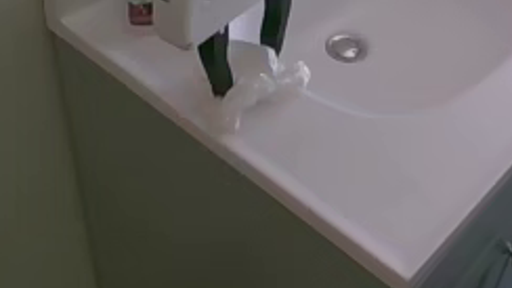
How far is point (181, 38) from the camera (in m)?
0.67
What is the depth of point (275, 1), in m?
0.79
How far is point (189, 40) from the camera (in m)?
0.68
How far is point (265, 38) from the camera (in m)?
0.83
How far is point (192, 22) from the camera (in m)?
0.67
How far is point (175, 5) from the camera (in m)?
0.65
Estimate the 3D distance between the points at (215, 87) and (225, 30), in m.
0.07
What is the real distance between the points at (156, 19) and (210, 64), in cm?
9.1
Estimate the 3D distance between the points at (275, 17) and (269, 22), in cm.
1.2
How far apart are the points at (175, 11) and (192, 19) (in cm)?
1.6
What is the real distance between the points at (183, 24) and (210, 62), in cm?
9.4
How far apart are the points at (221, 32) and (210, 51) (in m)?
0.02
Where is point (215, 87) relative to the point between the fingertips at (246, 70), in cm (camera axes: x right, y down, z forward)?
-2.4, 1.5, -3.3
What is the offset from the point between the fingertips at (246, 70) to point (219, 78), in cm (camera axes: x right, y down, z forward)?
-1.7, 0.7, -4.9
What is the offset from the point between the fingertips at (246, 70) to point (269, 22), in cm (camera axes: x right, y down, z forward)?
2.3, -4.7, 0.0
